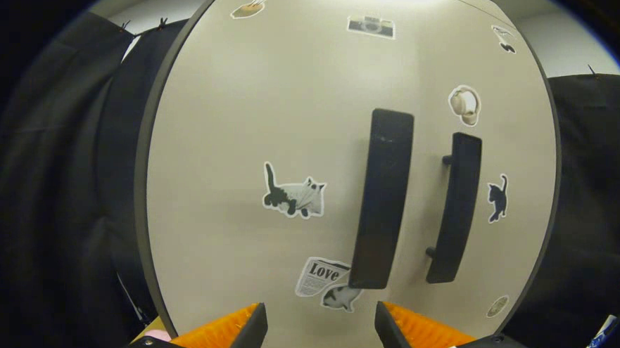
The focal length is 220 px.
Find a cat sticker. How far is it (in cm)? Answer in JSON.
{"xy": [294, 199], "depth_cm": 17.8}
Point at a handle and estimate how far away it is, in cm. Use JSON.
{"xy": [463, 162], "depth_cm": 14.1}
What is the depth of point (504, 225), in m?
0.197
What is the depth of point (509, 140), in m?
0.181
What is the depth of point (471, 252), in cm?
19.8
